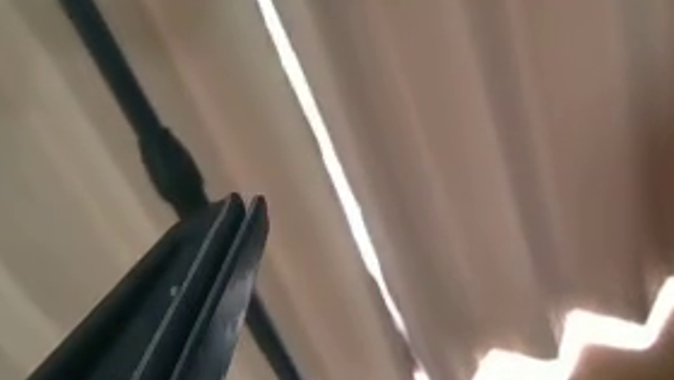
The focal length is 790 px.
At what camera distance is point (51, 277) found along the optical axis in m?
0.991

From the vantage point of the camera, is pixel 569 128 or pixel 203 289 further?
pixel 569 128

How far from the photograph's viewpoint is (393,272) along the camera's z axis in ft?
3.416

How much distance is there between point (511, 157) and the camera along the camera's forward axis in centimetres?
96.1

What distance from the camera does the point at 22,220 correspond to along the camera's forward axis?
942mm

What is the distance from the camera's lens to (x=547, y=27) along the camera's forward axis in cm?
86.6

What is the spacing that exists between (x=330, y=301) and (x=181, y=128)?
321mm

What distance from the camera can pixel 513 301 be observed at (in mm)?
1129

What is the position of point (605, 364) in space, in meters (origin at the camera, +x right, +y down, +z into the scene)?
(0.428, 0.279, 1.199)

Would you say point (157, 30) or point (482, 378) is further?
point (482, 378)

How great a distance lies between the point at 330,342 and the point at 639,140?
20.61 inches

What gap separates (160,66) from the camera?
88.0cm

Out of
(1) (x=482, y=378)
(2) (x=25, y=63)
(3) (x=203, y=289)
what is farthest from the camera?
(1) (x=482, y=378)

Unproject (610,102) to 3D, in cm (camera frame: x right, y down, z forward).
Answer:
(33.6, -11.1, 94.1)

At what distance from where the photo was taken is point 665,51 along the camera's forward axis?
911 mm

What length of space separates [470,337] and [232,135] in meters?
0.480

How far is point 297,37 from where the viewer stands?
825 mm

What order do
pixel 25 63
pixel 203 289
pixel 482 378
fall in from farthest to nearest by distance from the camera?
pixel 482 378 > pixel 25 63 > pixel 203 289

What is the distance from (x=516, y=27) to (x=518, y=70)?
54mm

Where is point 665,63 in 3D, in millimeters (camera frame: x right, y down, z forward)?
(400, -158, 921)

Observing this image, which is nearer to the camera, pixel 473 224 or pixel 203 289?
pixel 203 289

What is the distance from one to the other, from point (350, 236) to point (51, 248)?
1.113 feet

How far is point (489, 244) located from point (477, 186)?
0.106 m
